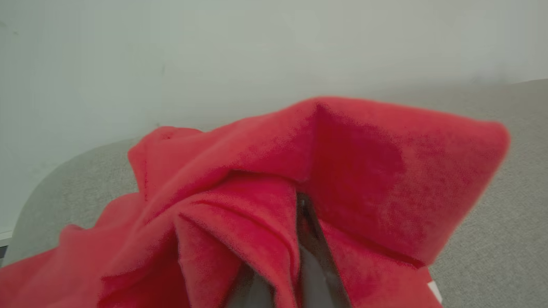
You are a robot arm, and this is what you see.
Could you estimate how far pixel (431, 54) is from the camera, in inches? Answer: 17.3 in
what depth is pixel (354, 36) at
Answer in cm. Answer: 39.2 cm
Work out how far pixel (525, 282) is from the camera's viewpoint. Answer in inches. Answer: 5.9 in
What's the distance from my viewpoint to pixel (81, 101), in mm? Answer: 361 mm
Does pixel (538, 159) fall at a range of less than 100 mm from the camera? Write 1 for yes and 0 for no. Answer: 0
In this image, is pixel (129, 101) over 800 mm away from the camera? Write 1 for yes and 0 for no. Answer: 0
